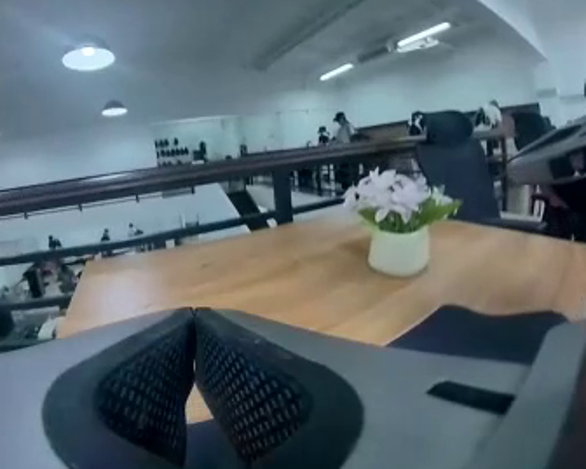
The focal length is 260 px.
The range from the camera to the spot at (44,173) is 3.49 meters.
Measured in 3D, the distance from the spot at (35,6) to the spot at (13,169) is 3.53 meters.
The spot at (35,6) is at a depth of 1.21 meters.
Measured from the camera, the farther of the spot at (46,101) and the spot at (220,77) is the spot at (220,77).
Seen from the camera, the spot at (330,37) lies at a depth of 4.28 meters.
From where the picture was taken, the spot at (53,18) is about 1.53 meters away.
